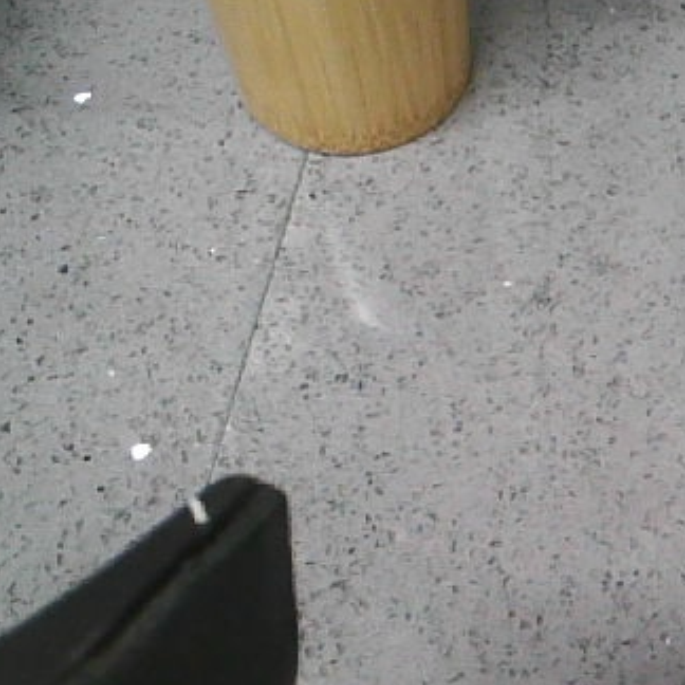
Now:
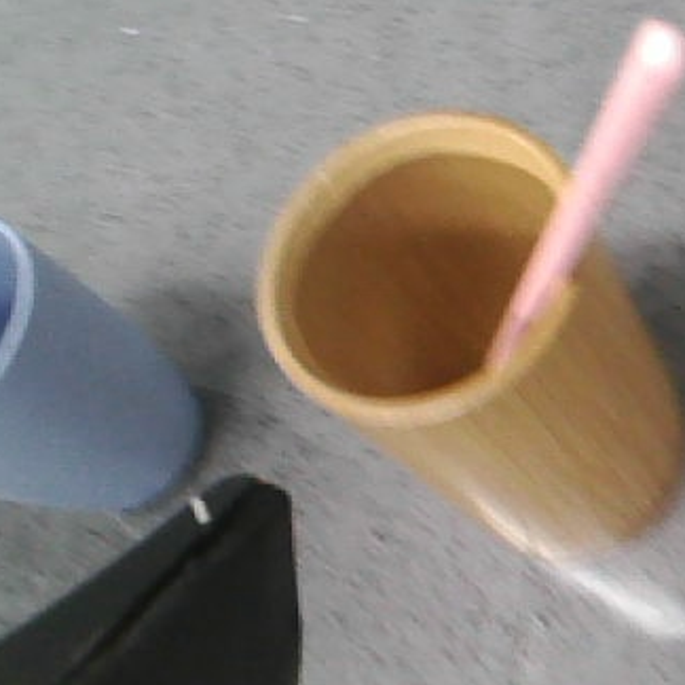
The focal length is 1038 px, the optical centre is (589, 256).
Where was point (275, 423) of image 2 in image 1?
[35, 24]
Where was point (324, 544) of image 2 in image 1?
[81, 125]
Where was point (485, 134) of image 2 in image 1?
out of view
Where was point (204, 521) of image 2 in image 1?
on the gripper
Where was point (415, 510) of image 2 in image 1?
[186, 104]
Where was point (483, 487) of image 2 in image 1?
out of view
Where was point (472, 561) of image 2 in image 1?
[243, 148]
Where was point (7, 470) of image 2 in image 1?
out of view
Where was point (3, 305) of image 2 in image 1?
out of view
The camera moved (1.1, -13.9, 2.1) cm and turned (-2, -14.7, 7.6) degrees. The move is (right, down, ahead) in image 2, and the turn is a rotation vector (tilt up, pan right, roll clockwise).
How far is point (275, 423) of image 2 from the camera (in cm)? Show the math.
In image 1: (35, 24)
Lens distortion: small
Without the rotation = (35, 24) rotated by (2, 14.7, -7.6) degrees = (314, 62)
Disparity in y = 62 - 423 = -361 px
Pixels from centre = 62 - 256 = -194 px
Depth = (focal length × move down - pixels from centre × move ahead) / disparity = (1038 × (-13.9) - (-194) × 2.1) / (-361) = (-14428.2 - (-407.4)) / (-361) = -14020.8 / (-361) = 38.8 cm
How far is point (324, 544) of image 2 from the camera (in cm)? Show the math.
In image 1: (81, 125)
Lens distortion: small
Without the rotation = (81, 125) rotated by (2, 14.7, -7.6) degrees = (365, 147)
Disparity in y = 147 - 544 = -397 px
Pixels from centre = 147 - 256 = -109 px
Depth = (focal length × move down - pixels from centre × move ahead) / disparity = (1038 × (-13.9) - (-109) × 2.1) / (-397) = (-14428.2 - (-228.9)) / (-397) = -14199.3 / (-397) = 35.8 cm
